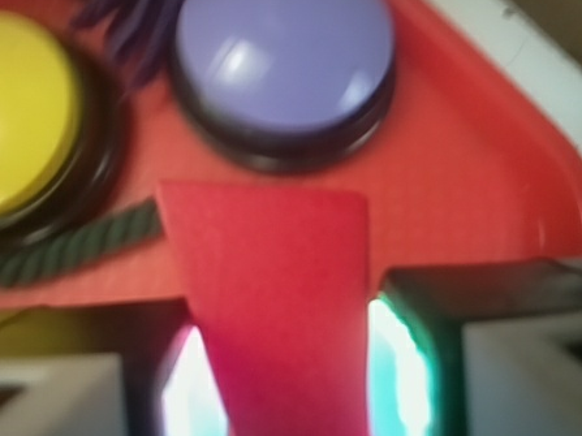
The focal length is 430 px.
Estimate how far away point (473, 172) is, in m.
0.168
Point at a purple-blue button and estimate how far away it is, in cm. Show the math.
Position in the image: (284, 54)
Edge pixels: (171, 75), (395, 50)
Size in pixels = sqrt((395 - 171)^2 + (75 - 50)^2) = 225 px
Real size: about 7.5 cm
Depth = focal length * real size / size in pixels = 430 * 7.5 / 225 = 14.3 cm
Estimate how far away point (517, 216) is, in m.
0.165
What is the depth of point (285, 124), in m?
0.133
